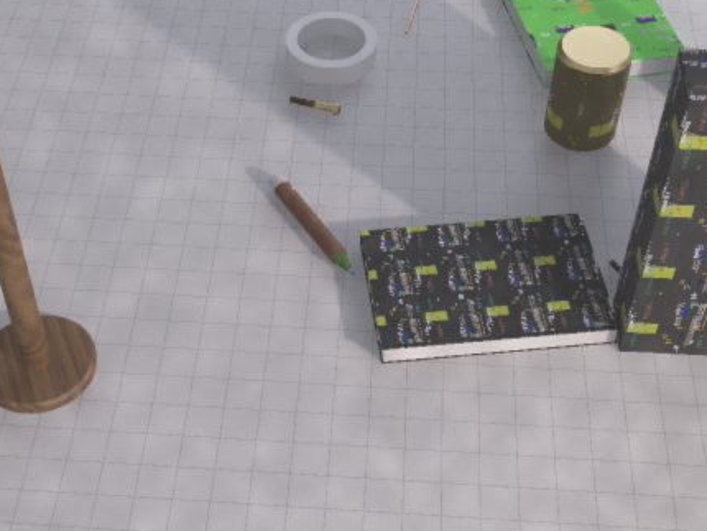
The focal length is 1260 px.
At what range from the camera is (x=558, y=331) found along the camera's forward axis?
1.12 meters

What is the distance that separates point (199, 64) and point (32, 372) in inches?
17.89

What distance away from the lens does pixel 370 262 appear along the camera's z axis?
1.17 meters

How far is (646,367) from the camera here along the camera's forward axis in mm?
1121

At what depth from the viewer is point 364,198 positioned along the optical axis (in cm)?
125.8

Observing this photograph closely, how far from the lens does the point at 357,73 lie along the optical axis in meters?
1.38

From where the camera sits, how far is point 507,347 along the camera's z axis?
1126 millimetres

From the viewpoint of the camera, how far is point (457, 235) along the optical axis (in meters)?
1.20

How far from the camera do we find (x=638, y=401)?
3.594 ft

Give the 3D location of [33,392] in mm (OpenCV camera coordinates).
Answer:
(-274, 108, 1072)

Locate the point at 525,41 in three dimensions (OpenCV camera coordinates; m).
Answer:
(0.192, -0.250, 1.421)

